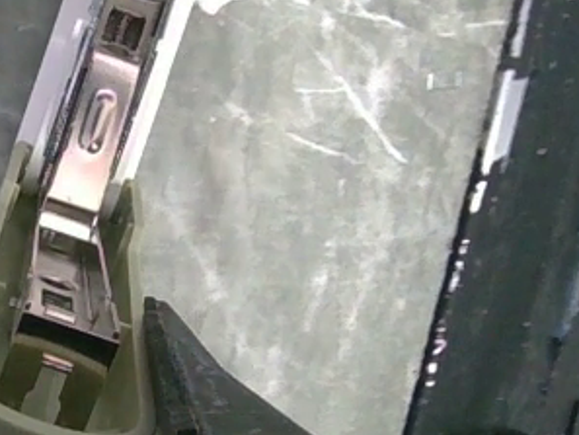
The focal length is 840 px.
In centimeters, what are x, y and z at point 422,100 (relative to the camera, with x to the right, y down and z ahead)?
(4.0, -3.7, 28.3)

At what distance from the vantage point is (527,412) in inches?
13.89

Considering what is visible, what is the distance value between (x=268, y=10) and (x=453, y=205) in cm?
10.3

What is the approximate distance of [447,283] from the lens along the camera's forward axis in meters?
0.312

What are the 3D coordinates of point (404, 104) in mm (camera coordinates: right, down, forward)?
(34, -35, 279)

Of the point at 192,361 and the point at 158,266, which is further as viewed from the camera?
the point at 158,266

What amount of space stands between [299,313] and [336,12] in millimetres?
93

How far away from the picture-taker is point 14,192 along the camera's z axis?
0.513ft

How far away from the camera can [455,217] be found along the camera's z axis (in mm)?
306

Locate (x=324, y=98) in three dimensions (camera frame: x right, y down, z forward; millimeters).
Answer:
(9, -35, 259)

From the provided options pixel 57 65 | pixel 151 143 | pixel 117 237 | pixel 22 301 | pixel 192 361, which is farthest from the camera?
pixel 151 143

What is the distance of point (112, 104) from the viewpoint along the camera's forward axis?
174 mm

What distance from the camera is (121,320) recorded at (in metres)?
0.137

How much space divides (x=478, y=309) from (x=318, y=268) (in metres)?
0.076

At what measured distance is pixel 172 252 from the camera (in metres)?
0.240

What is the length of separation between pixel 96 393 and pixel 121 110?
69mm

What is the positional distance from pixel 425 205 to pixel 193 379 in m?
0.203

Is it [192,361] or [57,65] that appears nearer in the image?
[192,361]

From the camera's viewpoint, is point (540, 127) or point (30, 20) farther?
point (540, 127)

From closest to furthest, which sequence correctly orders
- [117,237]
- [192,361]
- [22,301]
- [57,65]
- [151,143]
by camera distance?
1. [192,361]
2. [22,301]
3. [117,237]
4. [57,65]
5. [151,143]

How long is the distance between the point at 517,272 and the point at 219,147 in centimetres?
13.9

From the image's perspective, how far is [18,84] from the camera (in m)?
0.199

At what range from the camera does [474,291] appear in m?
0.320
